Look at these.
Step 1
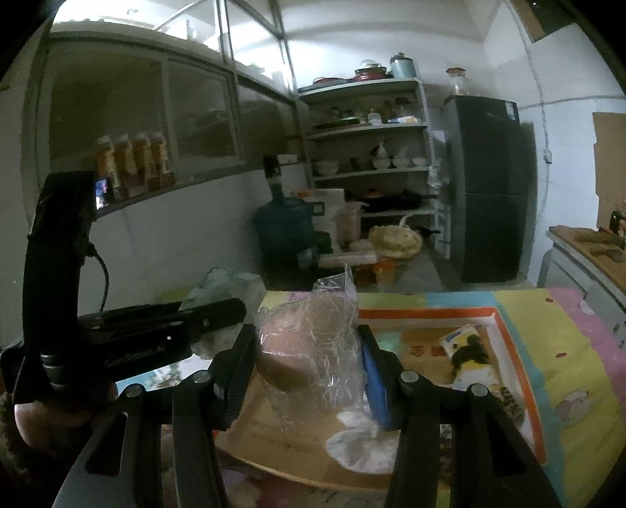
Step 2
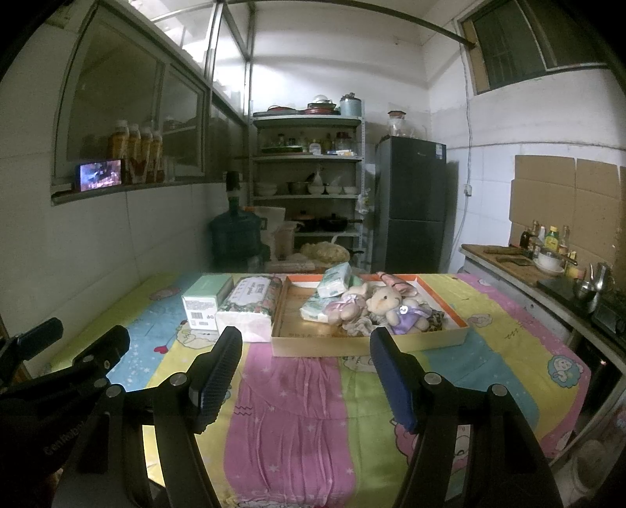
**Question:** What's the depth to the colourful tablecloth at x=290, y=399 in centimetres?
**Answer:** roughly 24.7cm

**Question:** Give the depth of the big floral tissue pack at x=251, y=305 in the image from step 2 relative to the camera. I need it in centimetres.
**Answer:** roughly 34.3cm

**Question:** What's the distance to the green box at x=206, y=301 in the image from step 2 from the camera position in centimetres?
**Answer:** roughly 35.6cm

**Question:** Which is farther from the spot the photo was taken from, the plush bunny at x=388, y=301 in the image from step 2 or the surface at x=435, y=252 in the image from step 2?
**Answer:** the surface at x=435, y=252 in the image from step 2

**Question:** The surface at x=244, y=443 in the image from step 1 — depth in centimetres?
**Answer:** roughly 18.7cm

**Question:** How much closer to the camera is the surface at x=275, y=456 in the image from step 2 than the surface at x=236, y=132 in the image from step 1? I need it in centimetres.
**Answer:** 91.7cm

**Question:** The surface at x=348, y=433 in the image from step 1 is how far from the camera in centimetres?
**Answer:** roughly 16.2cm

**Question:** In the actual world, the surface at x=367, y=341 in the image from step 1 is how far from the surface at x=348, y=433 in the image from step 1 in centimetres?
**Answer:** roughly 12.1cm

